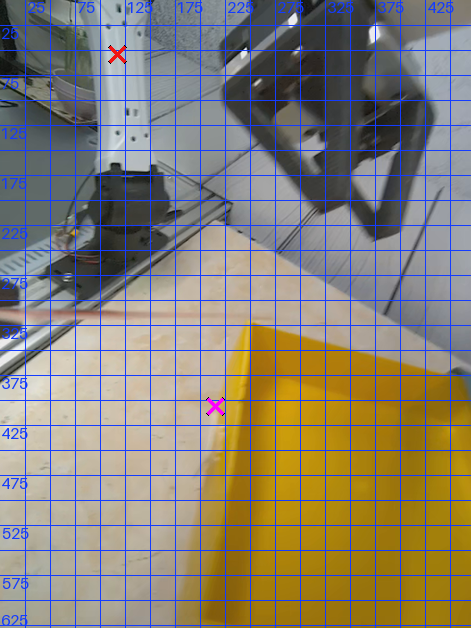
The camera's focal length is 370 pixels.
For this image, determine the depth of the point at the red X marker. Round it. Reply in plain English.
Looking through the camera, the point at the red X marker is about 39 centimeters away.
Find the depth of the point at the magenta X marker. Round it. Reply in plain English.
The depth at the point at the magenta X marker is 45 centimeters.
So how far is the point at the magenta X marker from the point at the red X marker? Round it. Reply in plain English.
The Euclidean distance from the point at the magenta X marker to the point at the red X marker measures 41 centimeters.
